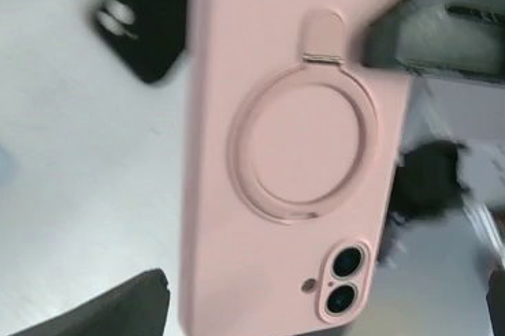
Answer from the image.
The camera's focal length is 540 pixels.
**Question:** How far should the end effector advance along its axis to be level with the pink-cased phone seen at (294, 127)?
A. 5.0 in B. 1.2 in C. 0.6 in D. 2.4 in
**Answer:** D

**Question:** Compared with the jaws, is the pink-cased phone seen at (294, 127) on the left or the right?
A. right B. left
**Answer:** B

